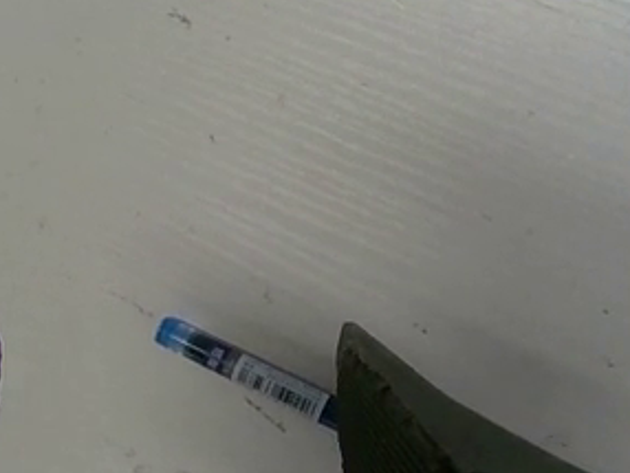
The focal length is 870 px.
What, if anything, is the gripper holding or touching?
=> Nothing clearly; its finger overlaps a slim object.
the blue pen located at (245, 372) vs the spot at pixel (448, 412), which is further away
Answer in a sentence.
=> Checking the blue pen located at (245, 372) against the spot at pixel (448, 412), the farther from the camera turns out to be the blue pen located at (245, 372).
If I drew a straight line from the spot at pixel (368, 128) to the blue pen located at (245, 372), how long would it be (cm)? Reply in plain English.
=> Straight-line distance, the spot at pixel (368, 128) to the blue pen located at (245, 372): 8.3 centimeters.
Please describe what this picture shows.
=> A slim, blue-ended object with a barcode label lies on a pale, scuffed surface, partly hidden by a dark gripper finger.
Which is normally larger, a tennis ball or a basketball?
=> A basketball.
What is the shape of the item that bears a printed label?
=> It is long, narrow and roughly cylindrical.
